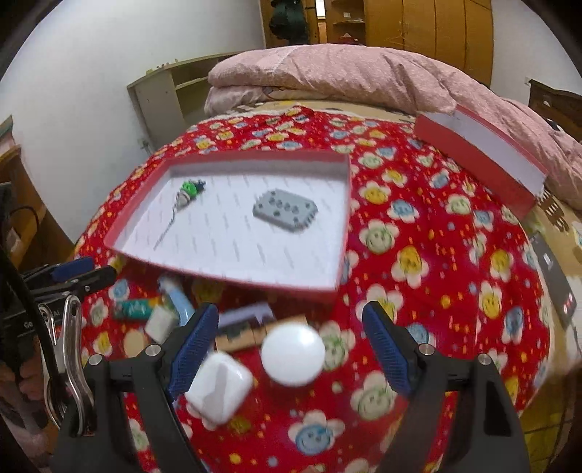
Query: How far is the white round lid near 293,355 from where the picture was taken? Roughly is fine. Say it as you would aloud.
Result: one hundred twenty-five millimetres
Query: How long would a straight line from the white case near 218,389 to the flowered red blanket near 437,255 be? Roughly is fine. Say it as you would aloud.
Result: two hundred nineteen millimetres
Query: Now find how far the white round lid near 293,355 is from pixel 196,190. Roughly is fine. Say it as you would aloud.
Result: two hundred forty millimetres
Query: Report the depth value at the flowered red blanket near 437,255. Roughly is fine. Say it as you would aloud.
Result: one hundred eighty-one millimetres
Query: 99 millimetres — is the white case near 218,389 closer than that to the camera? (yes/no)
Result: no
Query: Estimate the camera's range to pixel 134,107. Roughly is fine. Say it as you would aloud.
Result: one thousand eight millimetres
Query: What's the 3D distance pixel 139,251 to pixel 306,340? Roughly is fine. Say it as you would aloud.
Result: two hundred thirty-two millimetres
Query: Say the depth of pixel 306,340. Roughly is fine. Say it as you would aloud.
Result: one hundred twenty-nine millimetres
